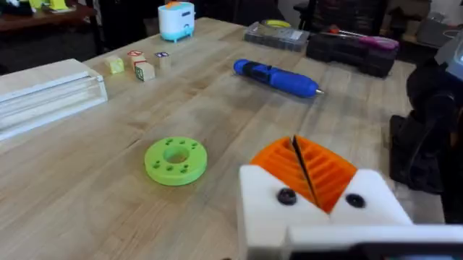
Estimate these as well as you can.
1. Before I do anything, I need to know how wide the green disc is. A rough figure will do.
I'd say 0.09 meters.
